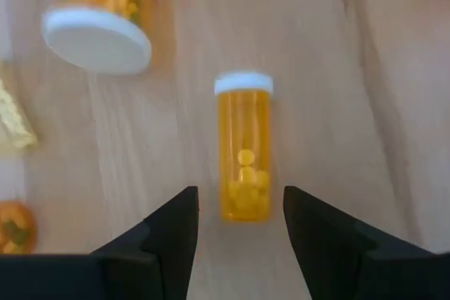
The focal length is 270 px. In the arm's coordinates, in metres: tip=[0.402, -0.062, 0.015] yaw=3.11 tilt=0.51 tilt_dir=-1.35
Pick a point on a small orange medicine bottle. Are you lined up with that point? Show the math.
Small orange medicine bottle: pixel (244, 150)
Spot straight below the gripper: (243, 199)
Offset right in the image ≈ 0.000 m
Offset up in the image ≈ 0.020 m
Image right, in the arm's axes = (cos(yaw), sin(yaw)) = (cos(3.11), sin(3.11)) = (-1.000, 0.032)
Image up, in the arm's axes = (-sin(yaw), cos(yaw)) = (-0.032, -1.000)
Move = offset right × image right + offset up × image up = 0.000 × (-1.000, 0.032) + 0.020 × (-0.032, -1.000) = (-0.001, -0.020) m
Goal = tip + move = (0.402, -0.062) + (-0.001, -0.020) = (0.401, -0.082) m
Length of the move = √((-0.001)² + (-0.020)²) = 0.02002 m
Lined up (within 0.02 m)? 0.02002 ≥ 0.02, so no
